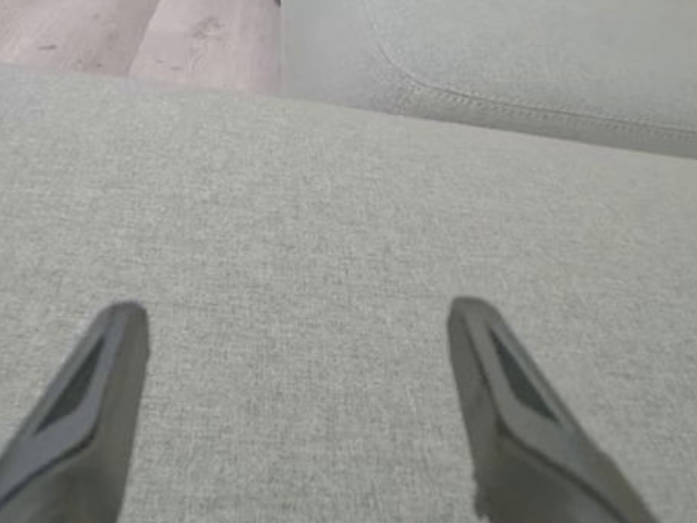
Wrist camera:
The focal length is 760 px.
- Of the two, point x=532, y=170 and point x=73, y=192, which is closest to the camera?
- point x=73, y=192
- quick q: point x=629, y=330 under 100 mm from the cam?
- no
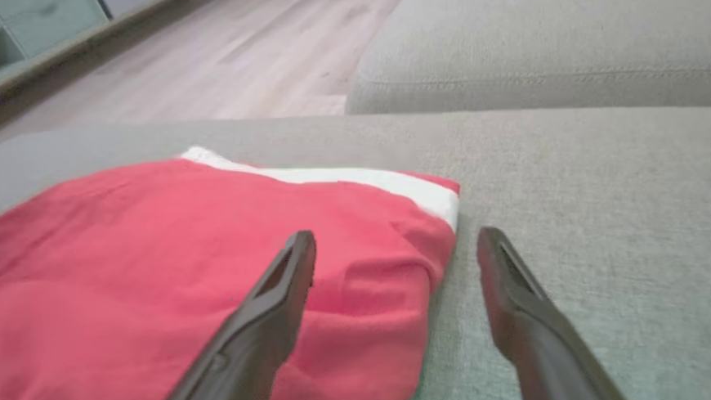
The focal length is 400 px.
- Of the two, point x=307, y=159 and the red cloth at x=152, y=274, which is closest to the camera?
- the red cloth at x=152, y=274
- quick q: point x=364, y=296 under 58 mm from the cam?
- no
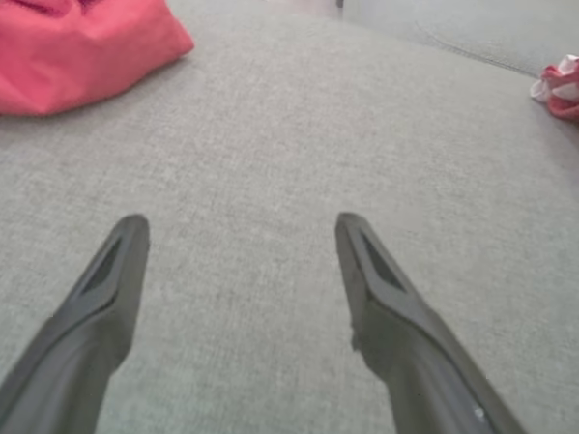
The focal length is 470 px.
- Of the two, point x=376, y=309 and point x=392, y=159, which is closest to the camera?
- point x=376, y=309
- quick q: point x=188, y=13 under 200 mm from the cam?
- no
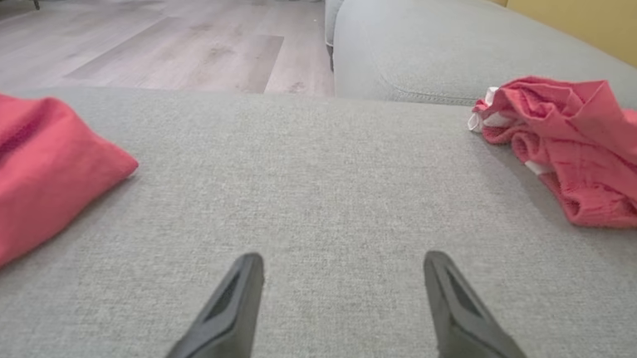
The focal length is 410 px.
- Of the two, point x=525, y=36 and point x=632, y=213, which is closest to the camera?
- point x=632, y=213
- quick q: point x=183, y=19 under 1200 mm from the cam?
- no
